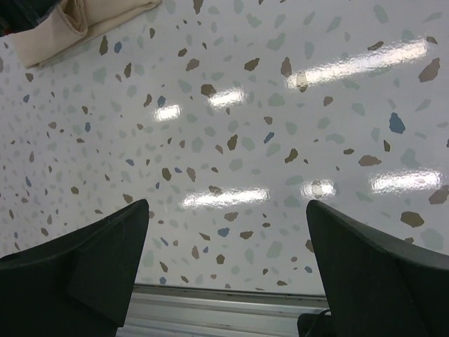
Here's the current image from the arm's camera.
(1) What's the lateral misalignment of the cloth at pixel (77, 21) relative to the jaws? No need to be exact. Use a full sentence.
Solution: Measured left/right from the fingertips, the cloth at pixel (77, 21) sits 20 cm left.
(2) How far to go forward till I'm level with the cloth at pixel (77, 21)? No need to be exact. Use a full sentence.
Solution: Counting only the direction the gripper points, the cloth at pixel (77, 21) is ahead of the jaw tips by 30 cm.
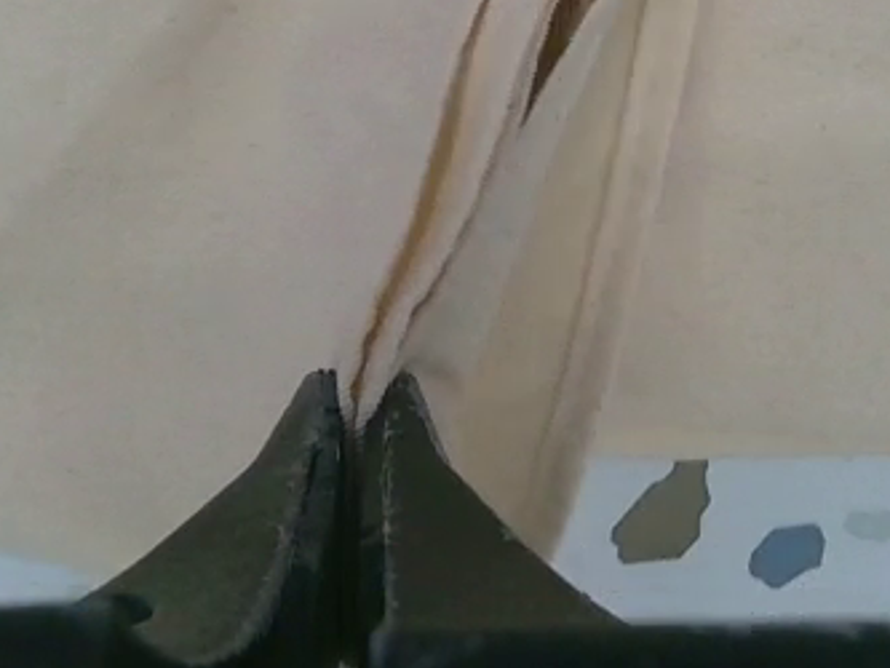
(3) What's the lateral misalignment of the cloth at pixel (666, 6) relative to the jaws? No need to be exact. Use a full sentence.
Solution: Measured left/right from the fingertips, the cloth at pixel (666, 6) sits 5 cm right.
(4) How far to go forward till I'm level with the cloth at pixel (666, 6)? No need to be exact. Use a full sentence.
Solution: Counting only the direction the gripper points, the cloth at pixel (666, 6) is ahead of the jaw tips by 6 cm.
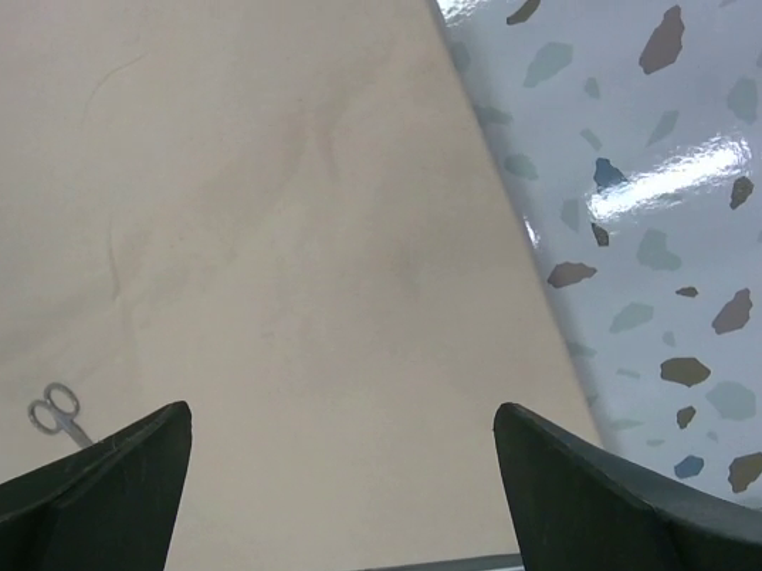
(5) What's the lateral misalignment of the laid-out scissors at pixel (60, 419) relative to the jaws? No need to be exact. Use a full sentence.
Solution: Measured left/right from the fingertips, the laid-out scissors at pixel (60, 419) sits 21 cm left.
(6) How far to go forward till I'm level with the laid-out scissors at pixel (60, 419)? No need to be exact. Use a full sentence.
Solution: Counting only the direction the gripper points, the laid-out scissors at pixel (60, 419) is ahead of the jaw tips by 14 cm.
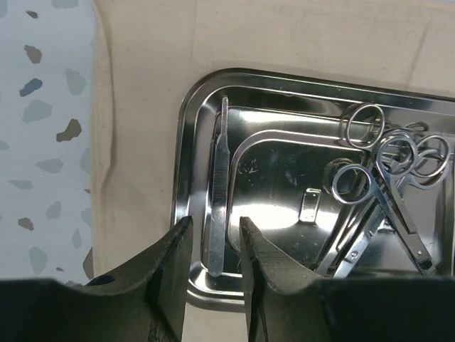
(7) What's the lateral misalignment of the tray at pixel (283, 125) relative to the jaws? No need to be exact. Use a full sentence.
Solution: Measured left/right from the fingertips, the tray at pixel (283, 125) sits 4 cm right.
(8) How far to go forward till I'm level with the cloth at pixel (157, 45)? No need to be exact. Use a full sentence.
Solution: Counting only the direction the gripper points, the cloth at pixel (157, 45) is ahead of the jaw tips by 8 cm.
